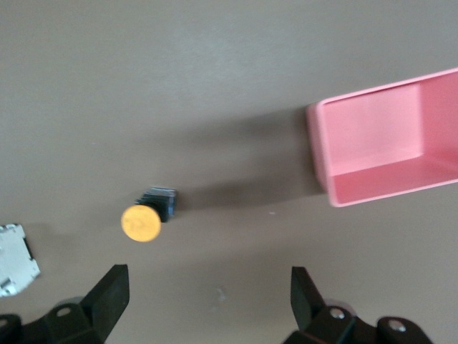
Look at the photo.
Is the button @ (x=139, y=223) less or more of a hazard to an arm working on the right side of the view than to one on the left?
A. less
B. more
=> A
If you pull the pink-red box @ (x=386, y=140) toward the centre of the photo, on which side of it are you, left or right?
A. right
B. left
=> B
